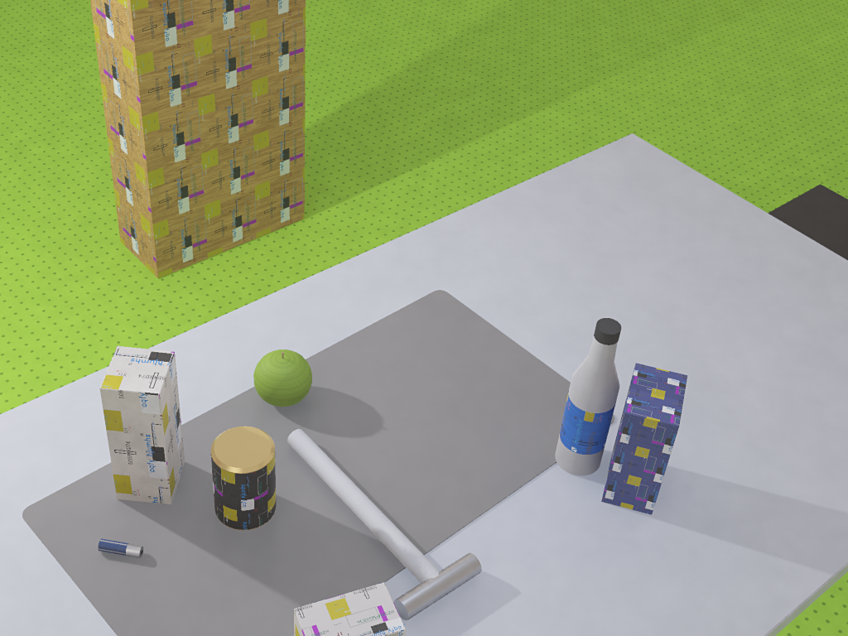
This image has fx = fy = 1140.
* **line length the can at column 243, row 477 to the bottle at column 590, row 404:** 0.43 m
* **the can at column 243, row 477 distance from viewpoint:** 1.31 m
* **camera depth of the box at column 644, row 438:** 1.36 m
